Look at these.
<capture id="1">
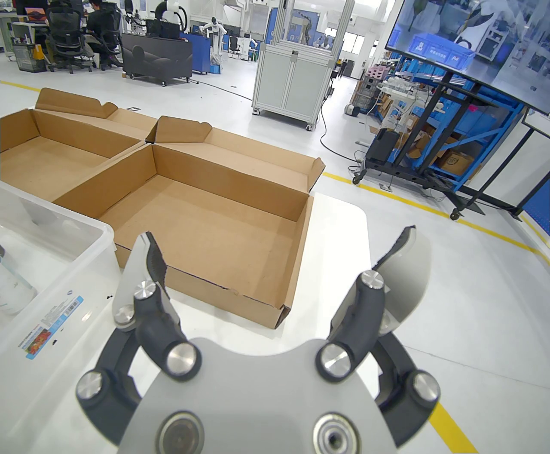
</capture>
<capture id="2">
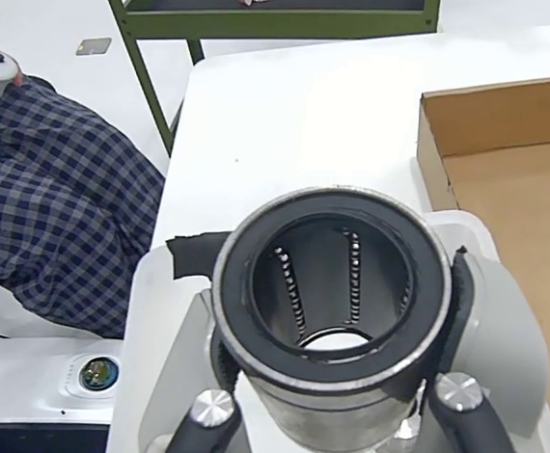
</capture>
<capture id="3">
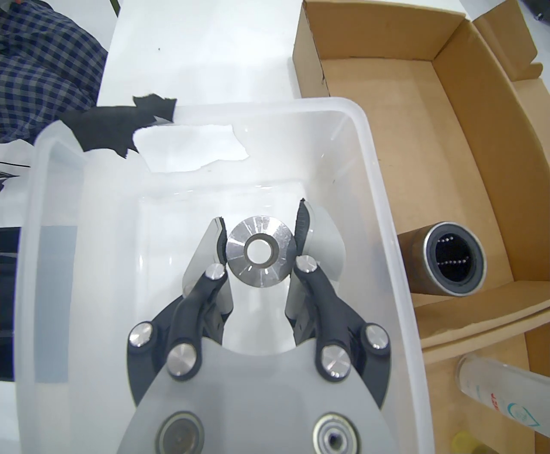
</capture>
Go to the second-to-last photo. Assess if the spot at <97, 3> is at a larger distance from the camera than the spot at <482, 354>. Yes
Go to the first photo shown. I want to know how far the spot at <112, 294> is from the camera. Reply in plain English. That's 245 mm.
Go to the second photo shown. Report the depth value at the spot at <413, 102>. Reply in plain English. Maybe 486 mm.
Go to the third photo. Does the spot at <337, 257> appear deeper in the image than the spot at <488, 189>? No
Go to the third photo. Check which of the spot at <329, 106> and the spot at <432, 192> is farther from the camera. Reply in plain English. It's the spot at <432, 192>.
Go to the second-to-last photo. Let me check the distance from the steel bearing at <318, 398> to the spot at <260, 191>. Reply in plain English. ~351 mm
